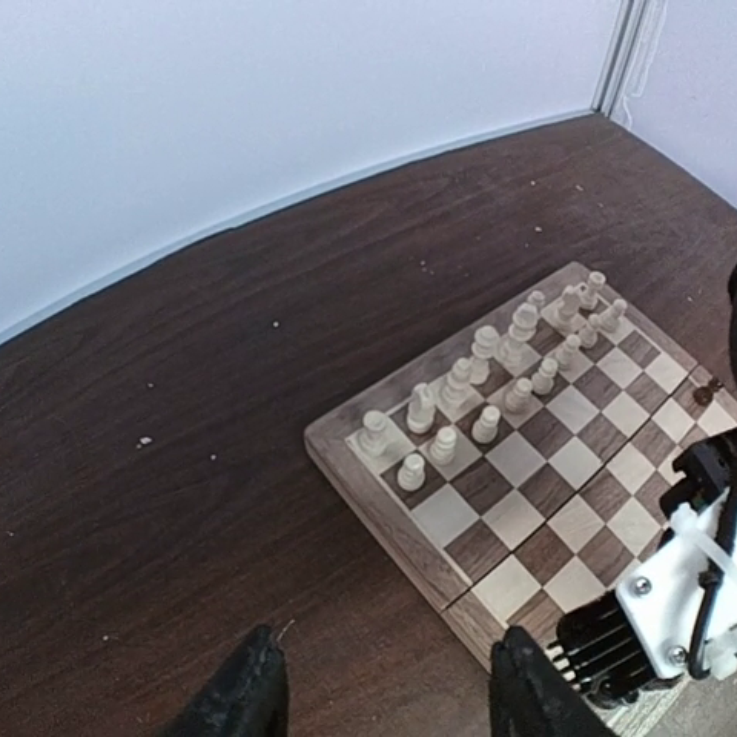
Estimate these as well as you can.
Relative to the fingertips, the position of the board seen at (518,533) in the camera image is higher.
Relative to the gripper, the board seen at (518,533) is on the right.
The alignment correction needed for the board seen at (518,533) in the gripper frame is 7.8 centimetres right and 11.8 centimetres down.
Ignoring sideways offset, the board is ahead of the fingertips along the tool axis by 17.1 centimetres.
